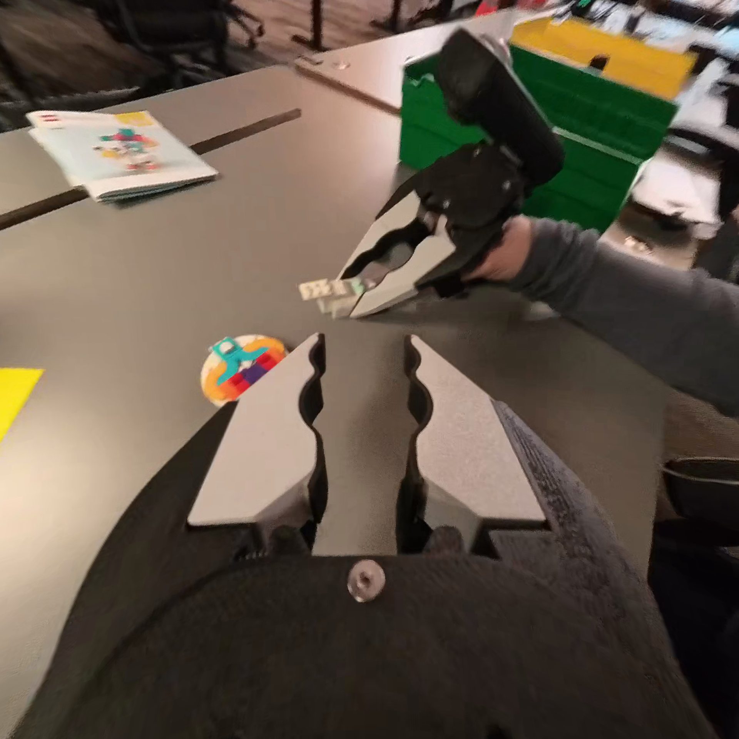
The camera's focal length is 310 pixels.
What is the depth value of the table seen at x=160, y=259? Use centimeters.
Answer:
29.1 cm
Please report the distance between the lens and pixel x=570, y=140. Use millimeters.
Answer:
306 mm
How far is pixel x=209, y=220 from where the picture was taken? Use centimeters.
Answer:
32.9 cm
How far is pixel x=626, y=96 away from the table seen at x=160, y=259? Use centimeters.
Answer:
59.6 cm
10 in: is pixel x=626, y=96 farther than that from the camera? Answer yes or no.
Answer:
yes
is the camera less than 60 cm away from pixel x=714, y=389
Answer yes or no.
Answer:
yes
